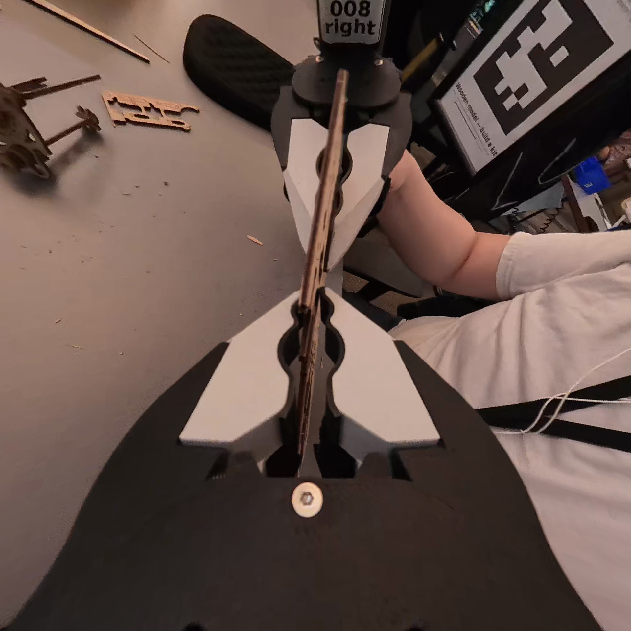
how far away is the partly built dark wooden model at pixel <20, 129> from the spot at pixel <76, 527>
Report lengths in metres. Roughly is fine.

approximately 0.24 metres

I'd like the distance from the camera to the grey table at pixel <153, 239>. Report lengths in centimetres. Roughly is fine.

approximately 22 centimetres

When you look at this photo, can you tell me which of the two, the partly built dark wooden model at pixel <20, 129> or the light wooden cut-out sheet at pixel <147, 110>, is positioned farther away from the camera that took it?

the light wooden cut-out sheet

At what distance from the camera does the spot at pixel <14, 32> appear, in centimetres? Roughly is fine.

approximately 21 centimetres

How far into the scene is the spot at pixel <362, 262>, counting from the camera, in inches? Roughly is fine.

approximately 20 inches

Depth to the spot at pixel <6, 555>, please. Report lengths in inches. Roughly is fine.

approximately 5 inches

